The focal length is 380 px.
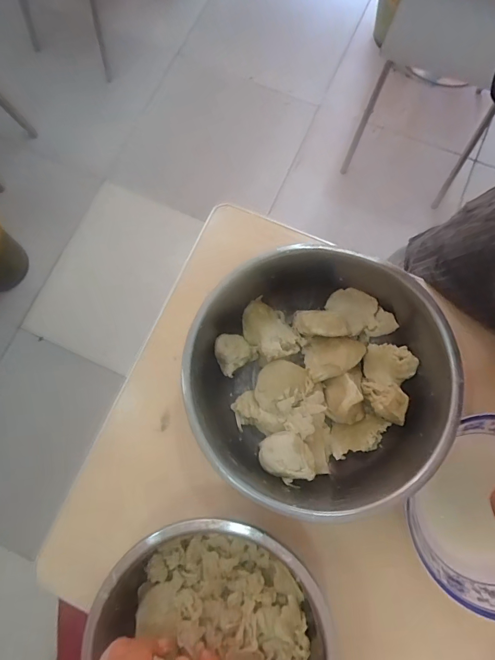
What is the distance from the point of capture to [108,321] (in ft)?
4.15

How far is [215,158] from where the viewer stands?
1.39 metres

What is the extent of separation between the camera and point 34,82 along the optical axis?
4.317 ft

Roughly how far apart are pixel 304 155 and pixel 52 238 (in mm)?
927

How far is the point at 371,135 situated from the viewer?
1.42 meters

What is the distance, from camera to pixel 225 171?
1.43 meters

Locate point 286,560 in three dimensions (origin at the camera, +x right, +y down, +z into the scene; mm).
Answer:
(38, 220, 365)

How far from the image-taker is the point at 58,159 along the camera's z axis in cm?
137.9

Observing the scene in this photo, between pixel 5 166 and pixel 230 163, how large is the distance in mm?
781

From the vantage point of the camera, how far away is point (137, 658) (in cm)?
32.2

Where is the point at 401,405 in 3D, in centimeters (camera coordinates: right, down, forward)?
(17.2, 8.4, 42.5)

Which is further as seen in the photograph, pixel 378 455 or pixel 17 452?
pixel 17 452

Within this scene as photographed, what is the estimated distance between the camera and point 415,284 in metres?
0.41

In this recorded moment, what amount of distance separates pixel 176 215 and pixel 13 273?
540mm

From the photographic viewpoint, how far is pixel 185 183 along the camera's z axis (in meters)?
1.42

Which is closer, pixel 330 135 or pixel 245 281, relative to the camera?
pixel 245 281

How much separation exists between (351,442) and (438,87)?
5.291ft

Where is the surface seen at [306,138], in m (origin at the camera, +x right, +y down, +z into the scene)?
(0.224, -0.726, 1.449)

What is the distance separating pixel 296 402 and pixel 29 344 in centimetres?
109.0

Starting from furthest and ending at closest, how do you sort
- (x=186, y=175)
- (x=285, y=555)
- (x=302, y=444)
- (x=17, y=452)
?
(x=186, y=175) → (x=17, y=452) → (x=302, y=444) → (x=285, y=555)

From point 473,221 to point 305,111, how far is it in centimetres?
116.7

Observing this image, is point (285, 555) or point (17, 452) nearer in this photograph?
point (285, 555)

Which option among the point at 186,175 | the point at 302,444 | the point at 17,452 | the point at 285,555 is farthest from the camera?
the point at 186,175
